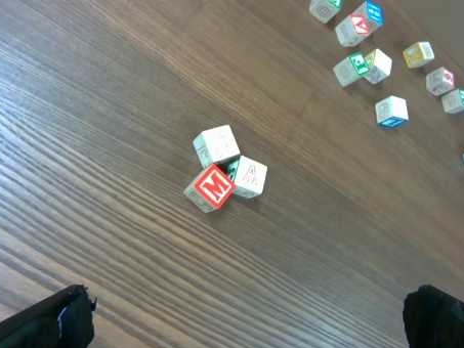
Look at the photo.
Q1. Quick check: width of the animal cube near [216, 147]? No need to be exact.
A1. 4 cm

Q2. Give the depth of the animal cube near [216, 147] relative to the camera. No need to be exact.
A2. 30 cm

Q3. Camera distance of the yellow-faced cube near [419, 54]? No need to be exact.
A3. 51 cm

